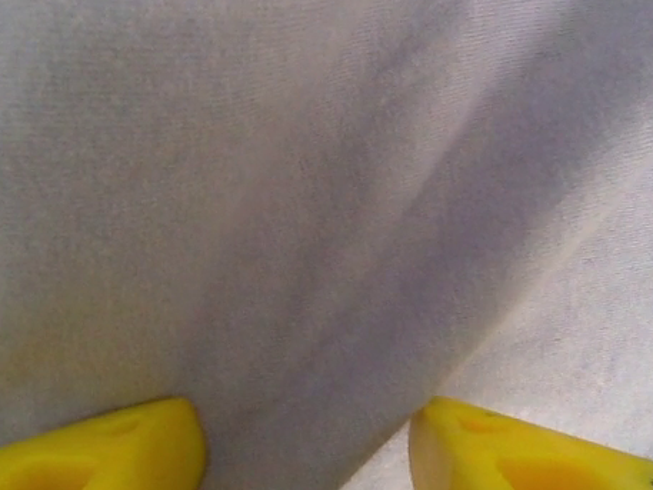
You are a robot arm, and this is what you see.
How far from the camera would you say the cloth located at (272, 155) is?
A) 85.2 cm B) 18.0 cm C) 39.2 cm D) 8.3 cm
D
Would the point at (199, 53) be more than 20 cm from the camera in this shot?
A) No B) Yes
A
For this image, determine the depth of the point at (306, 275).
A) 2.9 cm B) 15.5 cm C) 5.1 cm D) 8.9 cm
D
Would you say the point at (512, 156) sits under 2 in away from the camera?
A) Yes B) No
B
